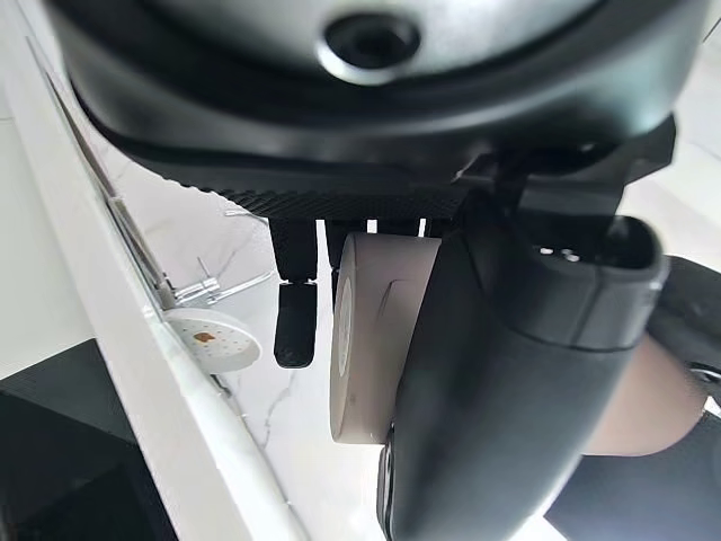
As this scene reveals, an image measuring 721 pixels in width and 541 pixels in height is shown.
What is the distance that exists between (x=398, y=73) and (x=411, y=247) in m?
0.07

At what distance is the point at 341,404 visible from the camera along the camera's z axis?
0.10m

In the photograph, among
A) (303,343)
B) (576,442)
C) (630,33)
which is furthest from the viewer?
(303,343)

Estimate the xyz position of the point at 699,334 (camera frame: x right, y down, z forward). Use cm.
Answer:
(9.7, 1.5, 10.2)

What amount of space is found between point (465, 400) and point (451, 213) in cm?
5.2

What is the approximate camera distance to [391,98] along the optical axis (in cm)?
4.8

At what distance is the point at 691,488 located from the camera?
0.336 feet

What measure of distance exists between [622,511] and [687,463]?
0.03 m

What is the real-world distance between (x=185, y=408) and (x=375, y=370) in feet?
0.75

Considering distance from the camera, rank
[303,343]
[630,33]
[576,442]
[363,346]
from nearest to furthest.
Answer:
[630,33] → [576,442] → [363,346] → [303,343]

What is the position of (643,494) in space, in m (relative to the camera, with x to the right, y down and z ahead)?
(0.085, 0.066, 0.107)

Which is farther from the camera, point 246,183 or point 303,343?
point 303,343

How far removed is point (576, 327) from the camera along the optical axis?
0.169 ft

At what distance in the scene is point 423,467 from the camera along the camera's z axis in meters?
0.07

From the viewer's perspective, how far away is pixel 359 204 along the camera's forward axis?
0.09 m

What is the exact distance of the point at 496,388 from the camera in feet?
0.20

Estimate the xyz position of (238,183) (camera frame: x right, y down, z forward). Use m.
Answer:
(-0.026, -0.019, 0.063)

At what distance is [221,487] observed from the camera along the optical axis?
237 millimetres

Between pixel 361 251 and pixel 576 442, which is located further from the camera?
pixel 361 251

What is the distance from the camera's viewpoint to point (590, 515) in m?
0.11

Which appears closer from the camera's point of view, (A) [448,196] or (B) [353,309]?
(A) [448,196]

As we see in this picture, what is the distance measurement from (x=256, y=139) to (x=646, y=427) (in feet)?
0.42

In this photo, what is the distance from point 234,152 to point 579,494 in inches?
5.59
